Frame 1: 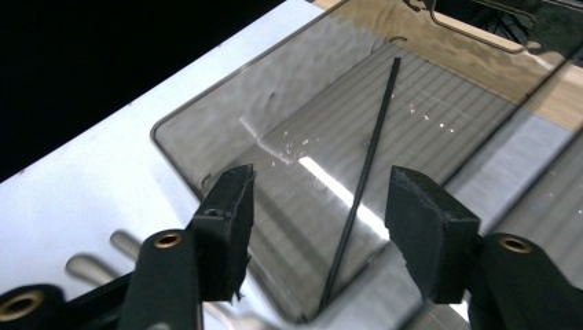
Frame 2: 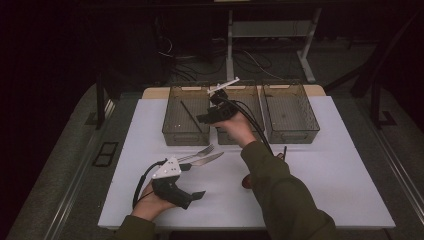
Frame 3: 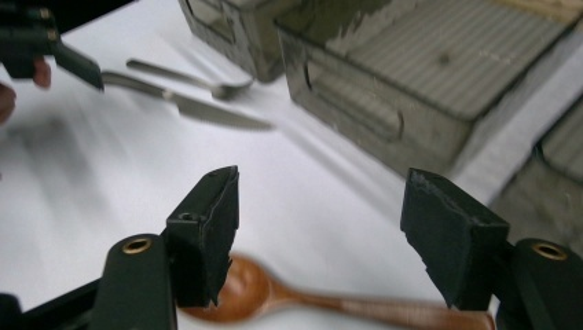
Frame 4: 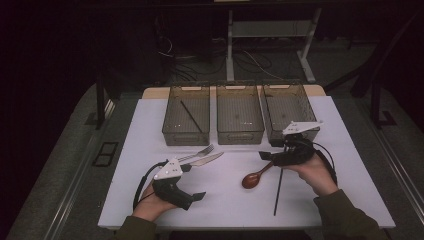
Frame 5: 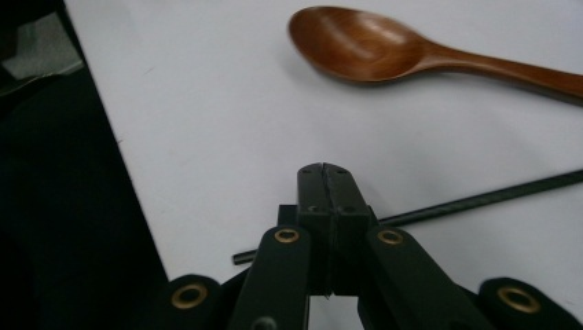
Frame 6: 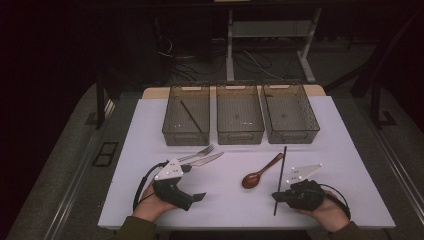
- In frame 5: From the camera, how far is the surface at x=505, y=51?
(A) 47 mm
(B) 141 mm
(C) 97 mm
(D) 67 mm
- B
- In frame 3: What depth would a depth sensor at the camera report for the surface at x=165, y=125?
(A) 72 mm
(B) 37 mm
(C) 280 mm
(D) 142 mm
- C
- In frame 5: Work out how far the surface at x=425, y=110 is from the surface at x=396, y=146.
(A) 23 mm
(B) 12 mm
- A
